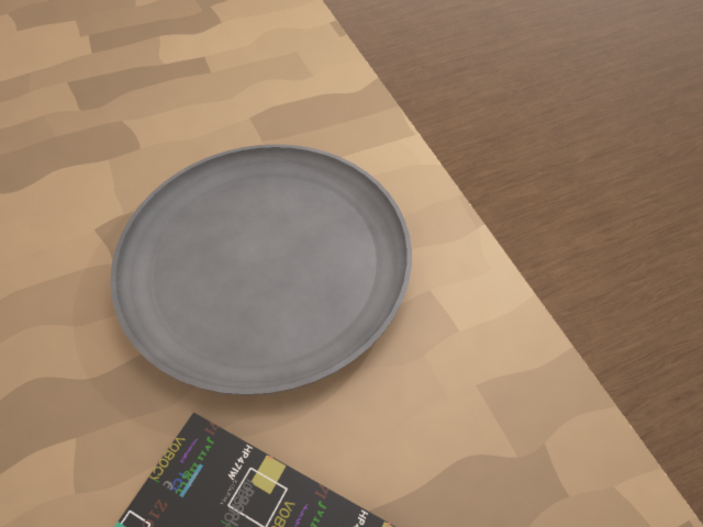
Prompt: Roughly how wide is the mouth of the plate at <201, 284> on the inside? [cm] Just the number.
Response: 26.5

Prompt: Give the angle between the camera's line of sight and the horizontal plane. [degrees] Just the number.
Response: 57

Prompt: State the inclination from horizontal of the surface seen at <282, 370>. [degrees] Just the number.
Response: 18

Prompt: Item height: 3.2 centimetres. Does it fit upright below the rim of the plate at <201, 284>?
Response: no

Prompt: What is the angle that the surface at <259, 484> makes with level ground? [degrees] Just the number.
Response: 0

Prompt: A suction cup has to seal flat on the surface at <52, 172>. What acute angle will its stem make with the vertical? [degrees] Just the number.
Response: 0

